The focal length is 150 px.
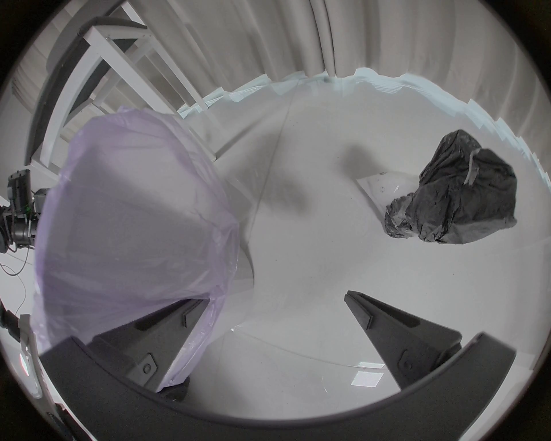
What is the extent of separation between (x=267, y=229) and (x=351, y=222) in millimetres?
138

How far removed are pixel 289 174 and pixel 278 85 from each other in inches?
16.21

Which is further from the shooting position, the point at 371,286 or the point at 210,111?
the point at 210,111

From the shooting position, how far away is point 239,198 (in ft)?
0.962

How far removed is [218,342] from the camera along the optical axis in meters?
0.215

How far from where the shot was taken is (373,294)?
0.173m

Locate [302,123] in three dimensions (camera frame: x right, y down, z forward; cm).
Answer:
(6.6, -23.4, 31.2)

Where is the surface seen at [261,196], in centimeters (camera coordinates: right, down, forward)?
(-2.5, -4.8, 27.9)

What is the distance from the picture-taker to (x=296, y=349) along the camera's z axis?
0.587 feet

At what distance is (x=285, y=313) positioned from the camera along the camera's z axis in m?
0.203

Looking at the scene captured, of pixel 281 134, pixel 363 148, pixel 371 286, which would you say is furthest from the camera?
pixel 281 134

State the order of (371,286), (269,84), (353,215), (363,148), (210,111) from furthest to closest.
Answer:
1. (210,111)
2. (269,84)
3. (363,148)
4. (353,215)
5. (371,286)

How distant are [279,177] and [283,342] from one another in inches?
11.17

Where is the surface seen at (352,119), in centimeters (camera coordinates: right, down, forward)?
(18.0, -23.3, 27.4)

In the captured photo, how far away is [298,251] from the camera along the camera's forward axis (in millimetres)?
227

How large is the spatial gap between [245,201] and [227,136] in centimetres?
23.6

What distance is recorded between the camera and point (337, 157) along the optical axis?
25.6cm

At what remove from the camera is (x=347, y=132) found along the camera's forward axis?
0.267 m

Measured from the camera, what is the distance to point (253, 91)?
1.462 ft

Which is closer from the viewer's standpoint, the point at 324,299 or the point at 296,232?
the point at 324,299

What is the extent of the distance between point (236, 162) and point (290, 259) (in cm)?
25.1

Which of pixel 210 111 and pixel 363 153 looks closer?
pixel 363 153

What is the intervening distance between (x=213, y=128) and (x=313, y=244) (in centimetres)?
48.1
